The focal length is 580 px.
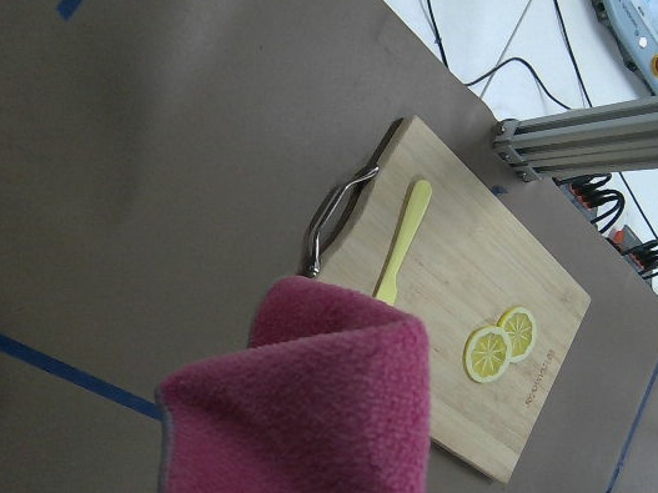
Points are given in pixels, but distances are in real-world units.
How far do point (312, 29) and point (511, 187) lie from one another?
267 mm

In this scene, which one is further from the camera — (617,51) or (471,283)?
(617,51)

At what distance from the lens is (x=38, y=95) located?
39.3 centimetres

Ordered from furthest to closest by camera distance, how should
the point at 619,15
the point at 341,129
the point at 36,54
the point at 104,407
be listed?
the point at 619,15 → the point at 341,129 → the point at 104,407 → the point at 36,54

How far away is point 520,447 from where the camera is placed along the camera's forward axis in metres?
0.617

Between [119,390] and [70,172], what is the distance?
15.7cm

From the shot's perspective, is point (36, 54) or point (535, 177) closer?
point (36, 54)

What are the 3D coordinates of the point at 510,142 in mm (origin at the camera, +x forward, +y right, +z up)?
(579, 181, 104)

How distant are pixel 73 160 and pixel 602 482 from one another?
71.0 cm

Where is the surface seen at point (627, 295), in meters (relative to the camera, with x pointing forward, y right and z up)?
(0.731, 0.384, -0.063)

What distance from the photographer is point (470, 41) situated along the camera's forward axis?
2.351 ft

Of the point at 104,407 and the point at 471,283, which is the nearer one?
the point at 104,407

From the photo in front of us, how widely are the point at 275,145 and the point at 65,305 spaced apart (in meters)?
0.198

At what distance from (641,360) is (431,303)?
1.289 feet

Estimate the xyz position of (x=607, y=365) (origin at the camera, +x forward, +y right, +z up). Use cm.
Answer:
(71.5, 35.2, -15.0)

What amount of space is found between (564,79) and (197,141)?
579 mm

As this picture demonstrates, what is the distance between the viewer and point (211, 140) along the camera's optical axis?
0.452 meters

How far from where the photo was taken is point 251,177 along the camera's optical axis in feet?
1.539

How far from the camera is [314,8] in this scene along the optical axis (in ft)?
1.617

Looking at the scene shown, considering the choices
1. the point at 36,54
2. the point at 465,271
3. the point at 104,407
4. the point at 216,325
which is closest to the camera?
the point at 36,54

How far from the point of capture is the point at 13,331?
0.389 meters

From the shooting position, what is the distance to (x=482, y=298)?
1.902 feet

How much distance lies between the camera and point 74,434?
408 millimetres
